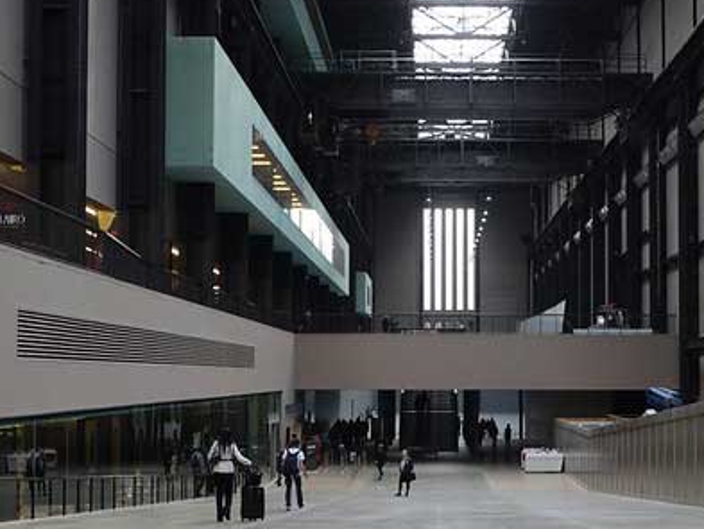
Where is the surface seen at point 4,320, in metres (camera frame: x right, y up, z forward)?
(-5.20, -0.85, 17.34)

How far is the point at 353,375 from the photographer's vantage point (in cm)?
4792

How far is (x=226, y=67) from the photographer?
32141 mm

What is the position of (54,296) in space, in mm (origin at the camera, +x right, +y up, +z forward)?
(-4989, -555, 19407)

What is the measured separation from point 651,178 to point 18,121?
3102 cm

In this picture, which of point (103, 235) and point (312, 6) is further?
point (312, 6)

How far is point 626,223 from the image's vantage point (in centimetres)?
5336

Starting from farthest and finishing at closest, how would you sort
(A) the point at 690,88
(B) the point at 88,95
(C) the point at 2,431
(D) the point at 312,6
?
(D) the point at 312,6
(A) the point at 690,88
(B) the point at 88,95
(C) the point at 2,431

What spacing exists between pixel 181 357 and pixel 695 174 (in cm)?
2269

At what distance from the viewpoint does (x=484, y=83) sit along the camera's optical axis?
48.1 m

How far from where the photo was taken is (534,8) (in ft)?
179

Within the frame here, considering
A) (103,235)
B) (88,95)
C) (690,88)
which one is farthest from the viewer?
(690,88)

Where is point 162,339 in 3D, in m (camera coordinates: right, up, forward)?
(-4.37, -1.75, 26.42)

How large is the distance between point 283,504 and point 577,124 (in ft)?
153

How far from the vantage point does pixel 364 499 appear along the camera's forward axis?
28.8 m

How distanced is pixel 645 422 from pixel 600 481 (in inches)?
283

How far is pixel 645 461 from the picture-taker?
2955 centimetres

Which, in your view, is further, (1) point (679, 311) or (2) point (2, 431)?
(1) point (679, 311)

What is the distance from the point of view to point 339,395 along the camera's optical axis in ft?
253

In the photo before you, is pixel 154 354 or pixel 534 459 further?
pixel 534 459

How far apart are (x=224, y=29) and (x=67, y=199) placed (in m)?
15.8

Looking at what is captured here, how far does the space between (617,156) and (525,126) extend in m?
14.6

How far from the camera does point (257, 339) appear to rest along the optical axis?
3886cm
